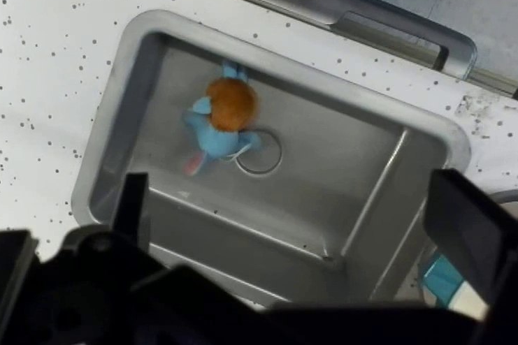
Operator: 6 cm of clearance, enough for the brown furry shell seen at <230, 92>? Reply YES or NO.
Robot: YES
